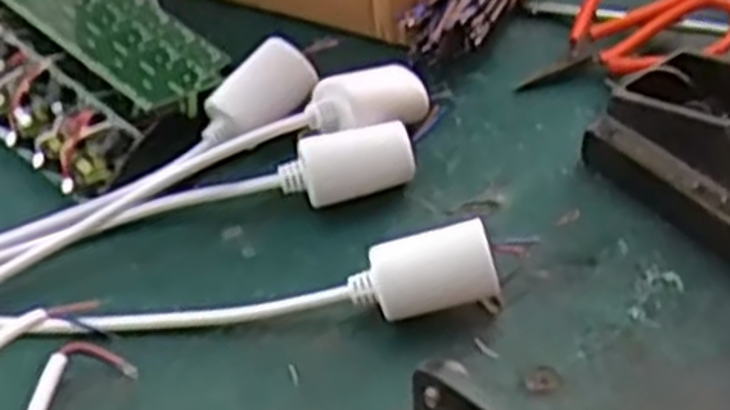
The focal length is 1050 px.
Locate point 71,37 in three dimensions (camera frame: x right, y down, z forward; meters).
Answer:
(-0.127, -0.073, 0.484)

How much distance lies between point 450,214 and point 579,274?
0.062 meters

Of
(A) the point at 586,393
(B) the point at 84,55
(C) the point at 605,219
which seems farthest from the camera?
(B) the point at 84,55

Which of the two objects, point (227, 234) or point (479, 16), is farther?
point (479, 16)

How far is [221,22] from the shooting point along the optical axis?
0.543 metres

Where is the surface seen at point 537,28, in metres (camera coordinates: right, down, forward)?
(0.087, -0.089, 0.520)

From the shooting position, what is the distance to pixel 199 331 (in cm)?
39.8

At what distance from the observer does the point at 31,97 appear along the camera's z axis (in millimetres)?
465

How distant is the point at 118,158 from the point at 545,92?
19.1cm

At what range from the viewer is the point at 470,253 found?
37.8 cm

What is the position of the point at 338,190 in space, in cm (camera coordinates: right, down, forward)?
(-1.0, -0.6, 43.0)

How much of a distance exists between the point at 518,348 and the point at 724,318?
81 mm

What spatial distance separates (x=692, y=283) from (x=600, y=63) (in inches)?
5.36

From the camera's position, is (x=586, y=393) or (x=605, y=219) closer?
(x=586, y=393)

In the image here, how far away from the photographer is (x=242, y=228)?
43.5cm

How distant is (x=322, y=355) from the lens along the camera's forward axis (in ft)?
1.271

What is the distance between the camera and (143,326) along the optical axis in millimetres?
399

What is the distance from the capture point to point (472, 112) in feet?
1.577

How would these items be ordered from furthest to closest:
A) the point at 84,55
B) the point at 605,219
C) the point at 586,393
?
the point at 84,55, the point at 605,219, the point at 586,393

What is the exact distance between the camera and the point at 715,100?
18.38 inches

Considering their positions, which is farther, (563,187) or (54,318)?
(563,187)

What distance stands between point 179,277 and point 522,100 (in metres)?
0.177

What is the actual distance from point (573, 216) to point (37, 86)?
23.2 cm
